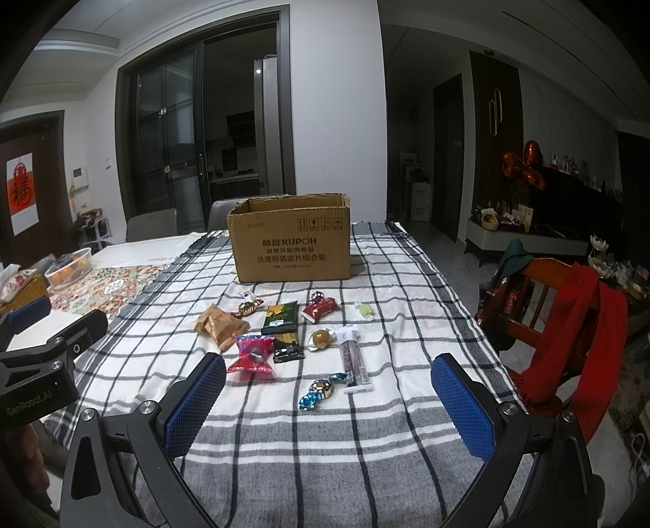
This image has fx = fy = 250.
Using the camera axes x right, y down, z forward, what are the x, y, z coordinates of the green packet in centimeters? (-7.0, 5.8, 35.8)
